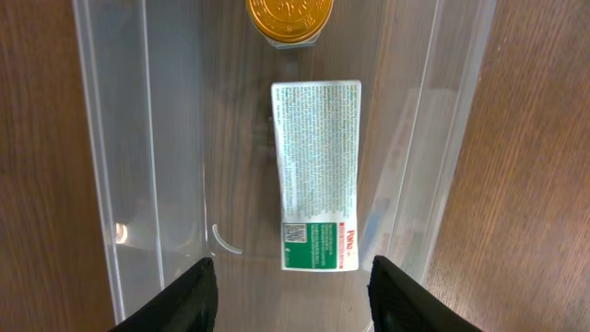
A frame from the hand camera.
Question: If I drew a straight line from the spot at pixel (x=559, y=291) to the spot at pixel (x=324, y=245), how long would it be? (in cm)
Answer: 20.1

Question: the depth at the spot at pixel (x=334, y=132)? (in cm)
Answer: 17.5

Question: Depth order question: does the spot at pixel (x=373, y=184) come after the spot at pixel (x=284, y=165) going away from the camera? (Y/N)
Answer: Y

